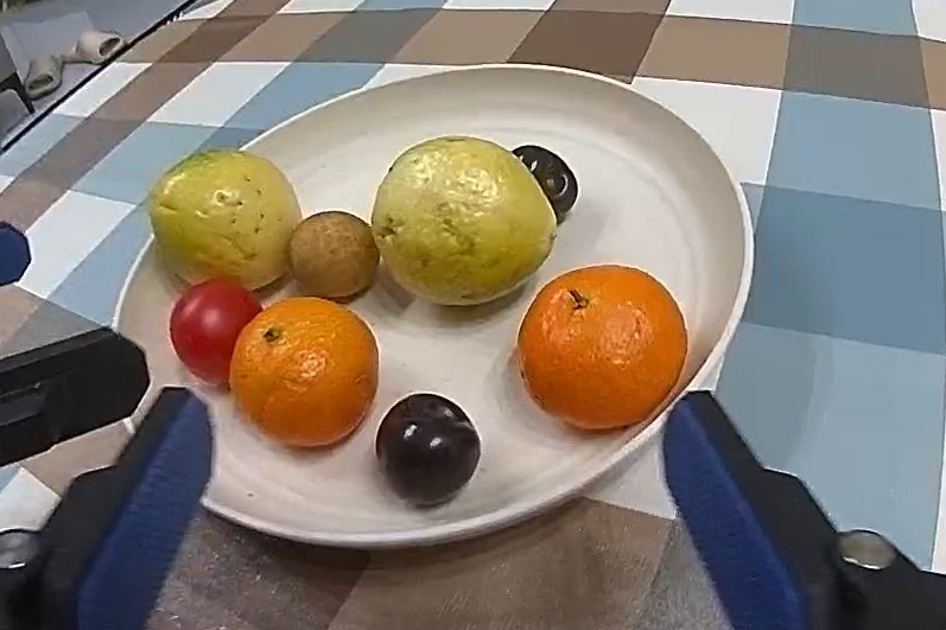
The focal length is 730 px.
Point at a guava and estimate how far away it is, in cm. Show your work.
Pixel: (464, 221)
Edges: (381, 182), (542, 263)
Apparent span = √((542 − 381)² + (263 − 182)²) = 180 px
Real span ≈ 5.2 cm
Depth = focal length × real span / apparent span = 730 × 5.2 / 180 = 21.1 cm
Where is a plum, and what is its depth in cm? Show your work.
Pixel: (429, 450)
Edges: (388, 411), (463, 486)
Apparent span = √((463 − 388)² + (486 − 411)²) = 106 px
Real span ≈ 2.7 cm
Depth = focal length × real span / apparent span = 730 × 2.7 / 106 = 18.6 cm
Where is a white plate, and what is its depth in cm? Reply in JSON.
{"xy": [654, 135], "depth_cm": 25.1}
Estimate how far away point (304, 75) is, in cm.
40.4
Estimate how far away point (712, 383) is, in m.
0.191
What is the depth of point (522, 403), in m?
0.200
